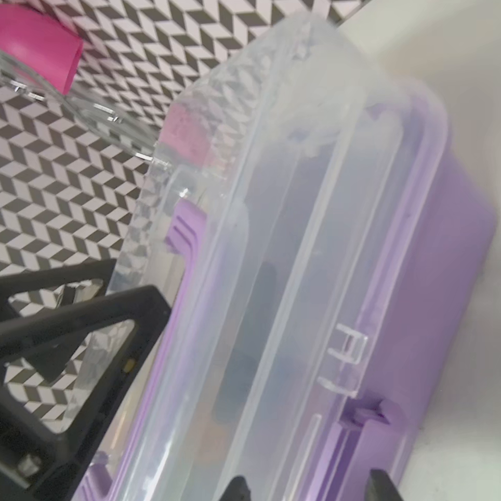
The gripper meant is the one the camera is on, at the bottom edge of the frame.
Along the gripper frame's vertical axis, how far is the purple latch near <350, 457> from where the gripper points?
Down by 2.0 cm

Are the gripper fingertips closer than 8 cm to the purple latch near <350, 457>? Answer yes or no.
Yes

